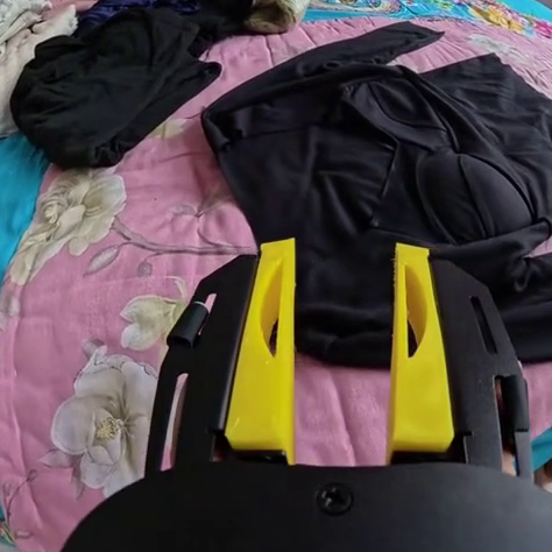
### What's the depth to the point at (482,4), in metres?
About 0.777 metres

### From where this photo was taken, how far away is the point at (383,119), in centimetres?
About 39.6 centimetres

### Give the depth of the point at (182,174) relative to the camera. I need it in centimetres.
About 39.3 centimetres

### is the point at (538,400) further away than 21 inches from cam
No

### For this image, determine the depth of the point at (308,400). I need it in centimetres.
About 24.7 centimetres

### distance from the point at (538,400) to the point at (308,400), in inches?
About 8.1 inches

